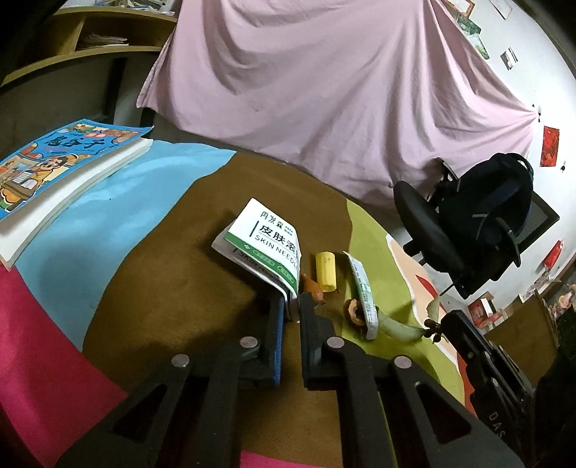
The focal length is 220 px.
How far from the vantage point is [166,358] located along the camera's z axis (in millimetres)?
76

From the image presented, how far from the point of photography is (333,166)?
0.917 metres

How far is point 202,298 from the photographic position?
105 mm

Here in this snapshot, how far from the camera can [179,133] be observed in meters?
0.832

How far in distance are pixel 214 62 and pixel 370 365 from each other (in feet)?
3.150

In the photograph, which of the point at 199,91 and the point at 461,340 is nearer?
the point at 461,340

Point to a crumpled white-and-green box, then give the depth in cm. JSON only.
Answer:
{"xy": [267, 245], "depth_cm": 12.2}

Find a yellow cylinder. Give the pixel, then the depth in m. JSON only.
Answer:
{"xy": [326, 272], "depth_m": 0.165}

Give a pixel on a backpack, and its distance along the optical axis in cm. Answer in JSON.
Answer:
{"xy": [479, 223], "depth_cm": 51.6}

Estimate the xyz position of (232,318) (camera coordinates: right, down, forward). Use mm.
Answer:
(-29, 39, 106)

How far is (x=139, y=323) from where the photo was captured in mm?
80

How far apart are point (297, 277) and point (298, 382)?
0.193 feet

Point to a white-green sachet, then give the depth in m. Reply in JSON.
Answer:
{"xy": [363, 288], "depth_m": 0.171}

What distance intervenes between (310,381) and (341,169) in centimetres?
96.2

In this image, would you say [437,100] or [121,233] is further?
[437,100]

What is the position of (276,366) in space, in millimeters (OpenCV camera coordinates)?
(-5, 44, 70)

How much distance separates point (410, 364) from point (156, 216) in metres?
0.160

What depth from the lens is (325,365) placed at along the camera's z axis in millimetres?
70

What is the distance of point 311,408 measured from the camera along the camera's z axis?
0.292ft

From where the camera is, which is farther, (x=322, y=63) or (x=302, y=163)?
(x=302, y=163)

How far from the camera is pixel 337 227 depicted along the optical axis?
0.725 feet
